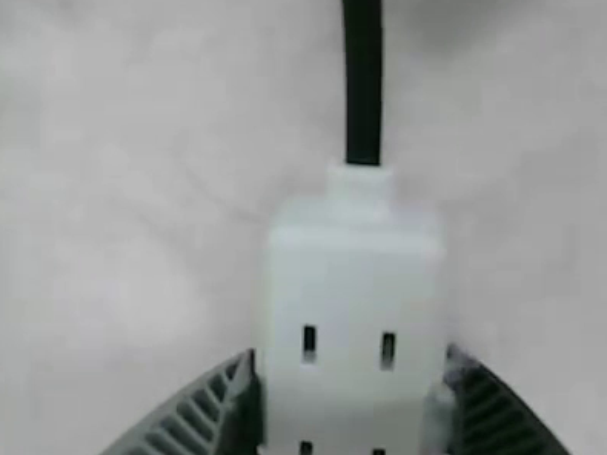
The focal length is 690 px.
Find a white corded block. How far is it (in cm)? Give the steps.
Position in the image: (352, 334)
Endpoints: (267, 325), (444, 337)
Size in the image = sqrt((444 - 267)^2 + (337 - 325)^2) = 177 px
Physical size ≈ 2.7 cm
Distance = focal length * physical size / size in the image = 690 * 2.7 / 177 = 10.5 cm
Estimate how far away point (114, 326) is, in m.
0.118
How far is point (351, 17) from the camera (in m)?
0.095
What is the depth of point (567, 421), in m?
0.125
